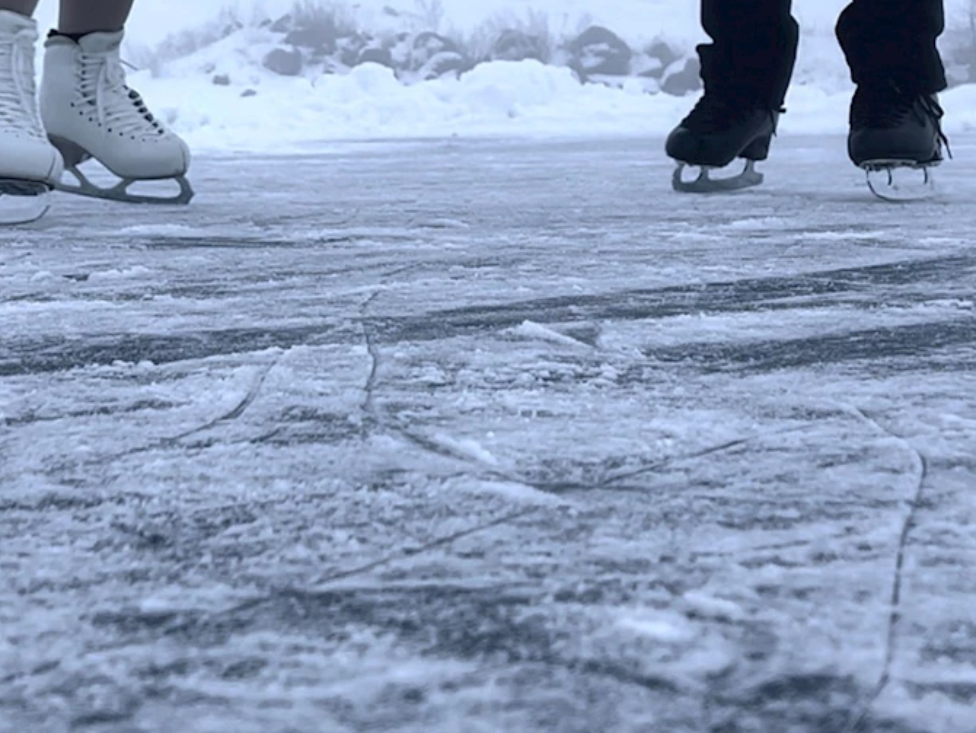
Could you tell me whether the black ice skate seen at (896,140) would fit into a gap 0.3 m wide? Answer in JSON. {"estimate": true}
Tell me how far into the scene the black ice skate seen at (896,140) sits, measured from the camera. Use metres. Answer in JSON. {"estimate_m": 2.722}
